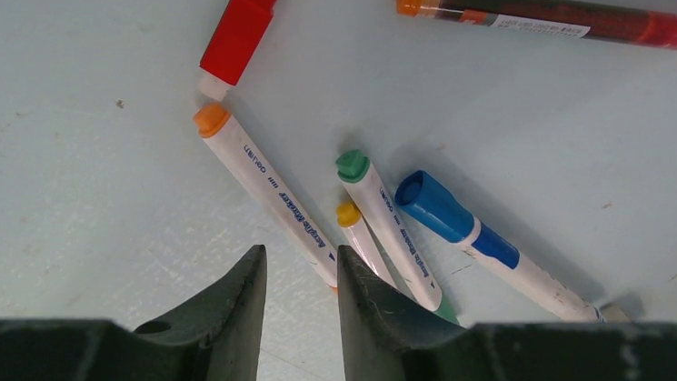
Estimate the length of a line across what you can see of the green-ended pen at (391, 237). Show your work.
Actual size ≈ 1.2 cm
Edge pixels: (381, 244), (406, 229)
Size in pixels = √((406 - 381)² + (244 - 229)²) = 29 px
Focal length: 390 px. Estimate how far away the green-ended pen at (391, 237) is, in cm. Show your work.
Depth = focal length × actual size / size in pixels = 390 × 1.2 / 29 = 16.1 cm
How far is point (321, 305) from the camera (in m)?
0.197
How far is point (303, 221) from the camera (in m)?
0.157
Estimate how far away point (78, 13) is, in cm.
11.5
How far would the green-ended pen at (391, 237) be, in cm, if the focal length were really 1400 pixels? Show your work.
Depth = focal length × actual size / size in pixels = 1400 × 1.2 / 29 = 57.9 cm
